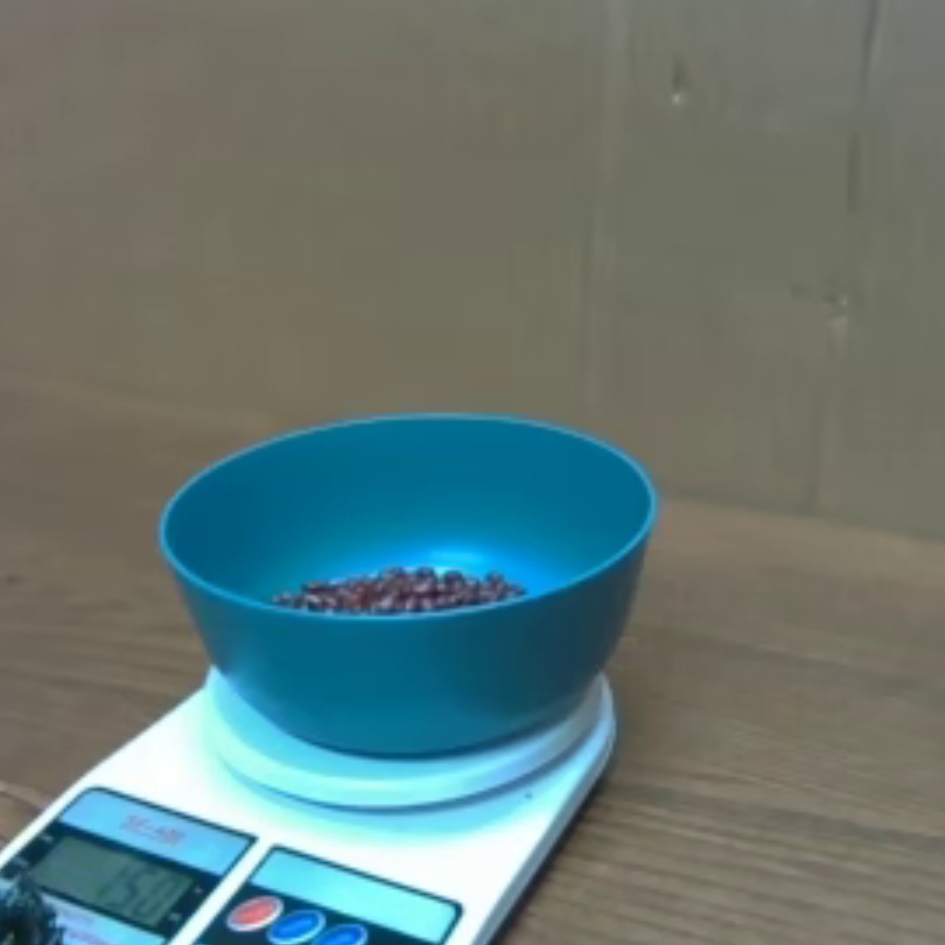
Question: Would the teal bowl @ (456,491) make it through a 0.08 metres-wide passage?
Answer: No

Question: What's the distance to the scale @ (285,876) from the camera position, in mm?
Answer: 343 millimetres

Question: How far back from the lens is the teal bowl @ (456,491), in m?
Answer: 0.473 metres

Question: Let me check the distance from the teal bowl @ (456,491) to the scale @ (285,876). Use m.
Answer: 0.181 metres

